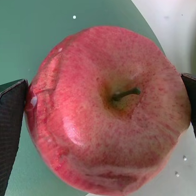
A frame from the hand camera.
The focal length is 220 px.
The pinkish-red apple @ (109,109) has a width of 66mm.
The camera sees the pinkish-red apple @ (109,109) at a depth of 81mm.
